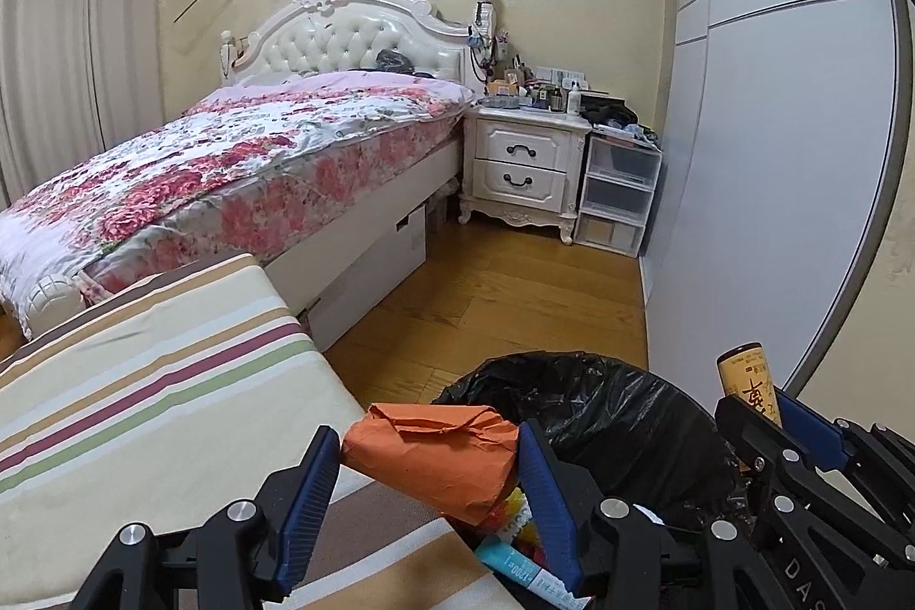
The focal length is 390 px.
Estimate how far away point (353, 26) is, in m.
1.638
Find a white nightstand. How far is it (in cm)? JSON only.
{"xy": [522, 157], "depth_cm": 149.8}
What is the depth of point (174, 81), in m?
2.126
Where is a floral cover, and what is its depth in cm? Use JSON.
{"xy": [251, 169], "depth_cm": 64.7}
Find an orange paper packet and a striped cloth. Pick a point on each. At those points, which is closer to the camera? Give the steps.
Orange paper packet: pixel (444, 455), depth ≈ 11.0 cm
Striped cloth: pixel (155, 409), depth ≈ 18.9 cm
Comparison: 11.0 < 18.9
Closer: orange paper packet
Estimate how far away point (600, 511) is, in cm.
7.3
